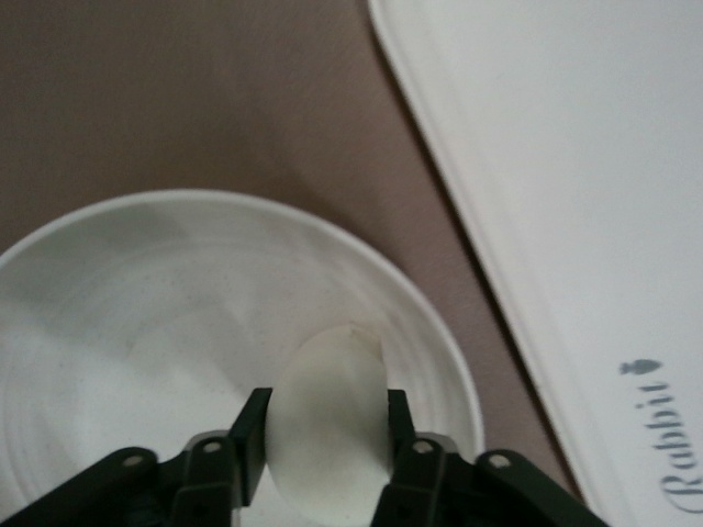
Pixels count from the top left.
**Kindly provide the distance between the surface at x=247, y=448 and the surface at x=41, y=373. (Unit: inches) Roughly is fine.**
4 inches

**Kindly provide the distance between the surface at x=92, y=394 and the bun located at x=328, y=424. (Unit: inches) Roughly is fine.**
4 inches

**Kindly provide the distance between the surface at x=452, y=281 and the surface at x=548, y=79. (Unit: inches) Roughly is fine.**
3 inches

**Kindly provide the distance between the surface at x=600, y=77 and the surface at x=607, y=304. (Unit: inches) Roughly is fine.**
3 inches

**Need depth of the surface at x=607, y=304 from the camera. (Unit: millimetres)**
169 millimetres

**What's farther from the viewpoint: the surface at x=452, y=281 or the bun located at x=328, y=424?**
The surface at x=452, y=281

